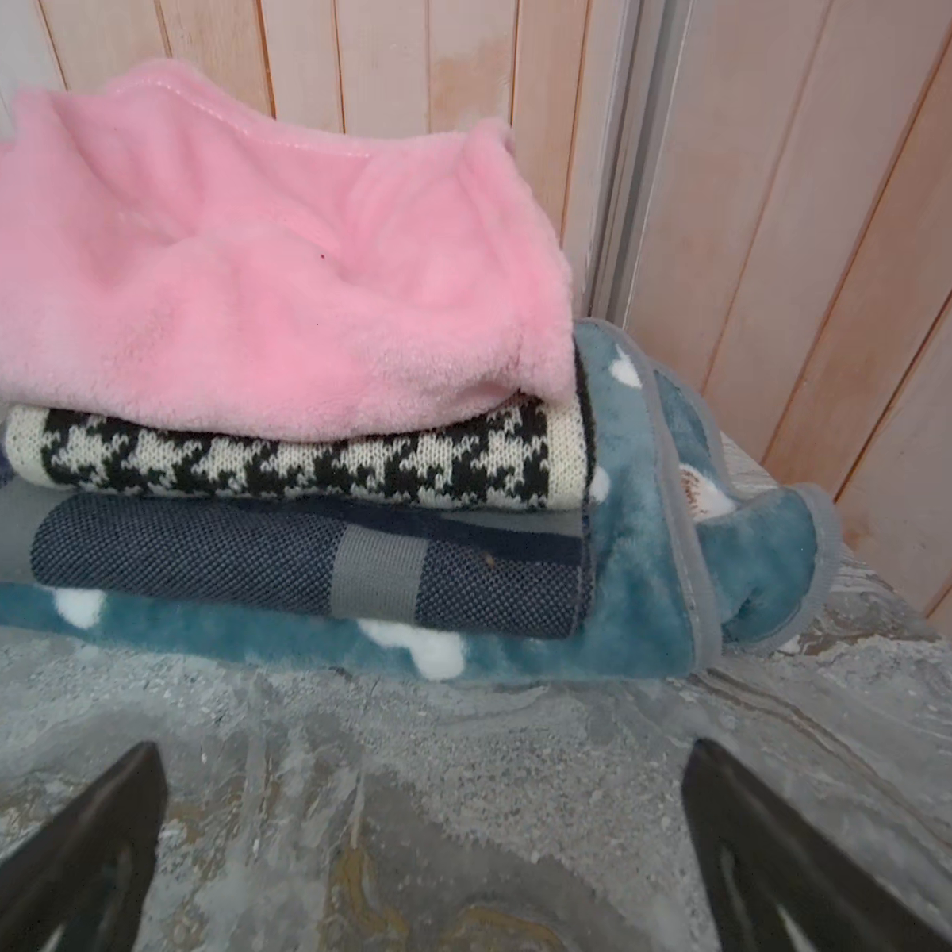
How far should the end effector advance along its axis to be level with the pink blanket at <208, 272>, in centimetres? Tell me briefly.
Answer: 14.5 cm or so.
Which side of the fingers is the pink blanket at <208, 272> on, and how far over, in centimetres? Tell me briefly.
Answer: Around 8.5 cm left.
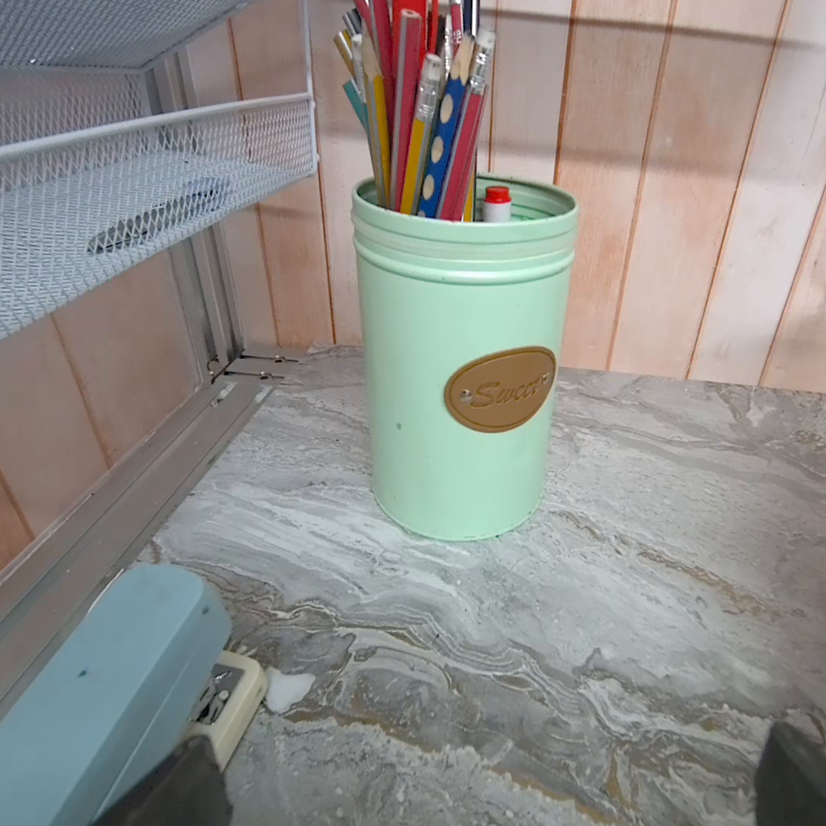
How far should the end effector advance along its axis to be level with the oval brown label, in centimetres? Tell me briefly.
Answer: 17.3 cm or so.
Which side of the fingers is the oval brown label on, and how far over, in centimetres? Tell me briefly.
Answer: Around 0.3 cm right.
